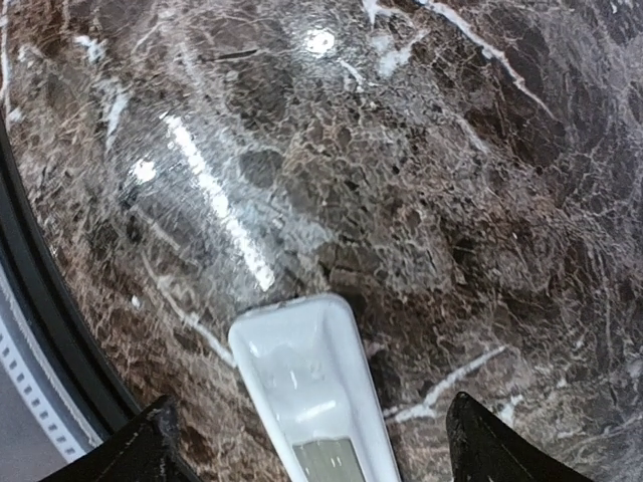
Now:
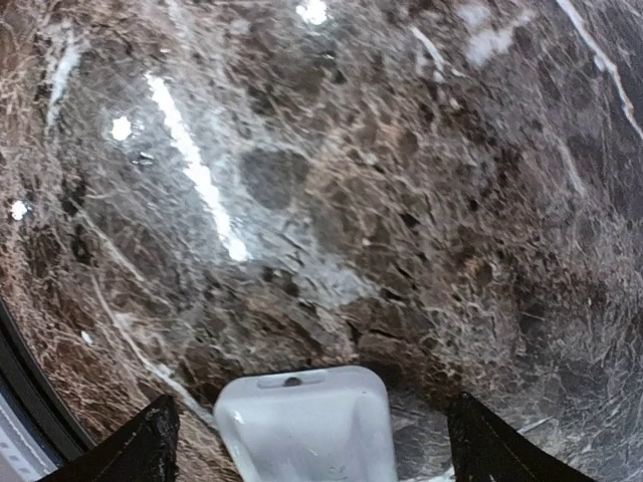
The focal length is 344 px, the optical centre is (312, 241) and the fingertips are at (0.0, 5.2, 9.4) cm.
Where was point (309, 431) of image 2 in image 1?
[294, 340]
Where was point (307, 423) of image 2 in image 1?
[291, 334]
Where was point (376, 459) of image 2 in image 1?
[347, 362]
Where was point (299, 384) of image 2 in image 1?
[285, 306]
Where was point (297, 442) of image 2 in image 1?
[286, 350]
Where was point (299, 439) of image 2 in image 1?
[287, 347]
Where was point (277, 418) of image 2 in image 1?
[270, 329]
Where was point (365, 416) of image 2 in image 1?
[333, 324]
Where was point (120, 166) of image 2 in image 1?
[161, 172]
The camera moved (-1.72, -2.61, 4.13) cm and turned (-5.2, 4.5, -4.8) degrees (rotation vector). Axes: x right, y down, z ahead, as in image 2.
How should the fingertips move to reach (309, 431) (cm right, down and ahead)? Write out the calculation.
Same point in image 1: (294, 340)
Lens distortion: too large to triangulate
Depth by eye ≈ 7.8 cm
Right of the camera ≈ -0.1 cm
Down from the camera ≈ 4.8 cm
From the fingertips = (right, down, depth) − fingertips = (-0.1, 4.8, 7.8) − (0.0, 5.2, 9.4) = (-0.1, -0.4, -1.6) cm
Would the fingertips close on that exact spot? maybe
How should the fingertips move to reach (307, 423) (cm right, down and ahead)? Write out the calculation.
Same point in image 1: (291, 334)
Lens distortion: too large to triangulate
Depth by eye ≈ 7.7 cm
Right of the camera ≈ -0.1 cm
Down from the camera ≈ 4.5 cm
From the fingertips = (right, down, depth) − fingertips = (-0.1, 4.5, 7.7) − (0.0, 5.2, 9.4) = (-0.1, -0.7, -1.7) cm
Would the fingertips close on that exact spot? maybe
